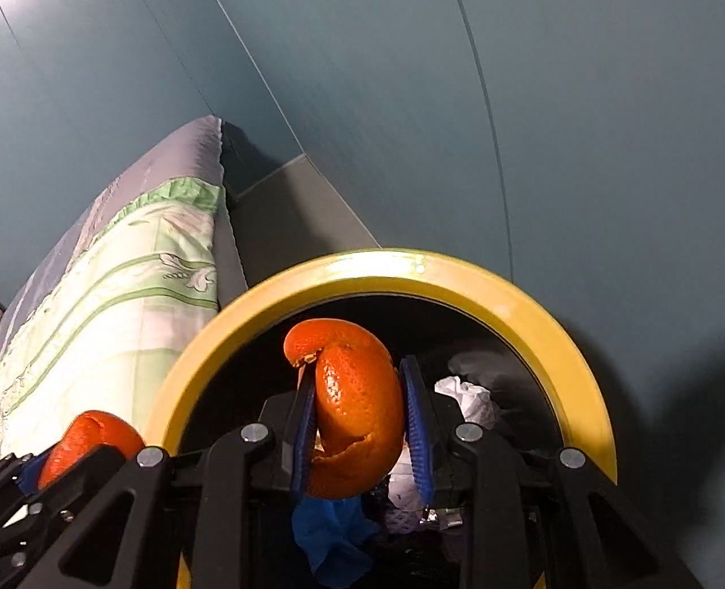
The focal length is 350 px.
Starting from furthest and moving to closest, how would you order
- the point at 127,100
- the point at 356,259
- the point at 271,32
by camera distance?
the point at 127,100
the point at 271,32
the point at 356,259

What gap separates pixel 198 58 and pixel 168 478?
1607 millimetres

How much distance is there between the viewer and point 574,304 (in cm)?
20.8

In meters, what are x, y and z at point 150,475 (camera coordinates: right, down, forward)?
(-0.047, 0.041, 0.060)

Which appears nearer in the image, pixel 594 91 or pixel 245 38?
pixel 594 91

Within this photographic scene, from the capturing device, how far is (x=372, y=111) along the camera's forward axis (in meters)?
0.375

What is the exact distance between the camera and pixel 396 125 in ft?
1.107

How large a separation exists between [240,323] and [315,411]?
0.472ft

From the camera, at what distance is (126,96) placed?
1.076 m

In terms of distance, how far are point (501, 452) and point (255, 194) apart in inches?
64.51

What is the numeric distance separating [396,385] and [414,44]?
0.225 metres

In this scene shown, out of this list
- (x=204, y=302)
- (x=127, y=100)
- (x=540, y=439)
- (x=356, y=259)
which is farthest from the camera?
(x=127, y=100)

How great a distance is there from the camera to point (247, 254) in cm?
127.2

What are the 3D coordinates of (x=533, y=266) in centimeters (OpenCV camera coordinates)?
(12.8, -2.0, 24.0)

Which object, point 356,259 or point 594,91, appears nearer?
point 594,91

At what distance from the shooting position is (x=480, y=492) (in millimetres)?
59

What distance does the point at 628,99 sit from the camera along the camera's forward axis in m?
0.085

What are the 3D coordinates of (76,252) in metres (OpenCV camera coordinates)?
(-0.971, -0.129, 0.885)

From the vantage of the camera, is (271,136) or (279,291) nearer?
(279,291)

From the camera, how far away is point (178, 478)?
2.58 inches

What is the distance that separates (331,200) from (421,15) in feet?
3.655

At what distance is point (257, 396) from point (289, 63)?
70.5cm

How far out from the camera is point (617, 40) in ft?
0.234
